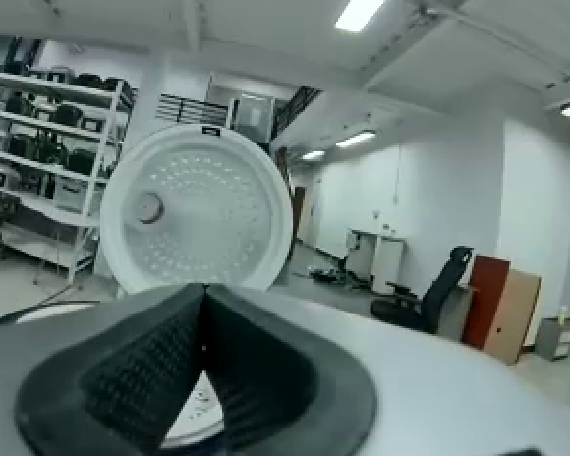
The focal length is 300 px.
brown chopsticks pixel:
Not in frame
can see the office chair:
Yes
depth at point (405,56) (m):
2.4
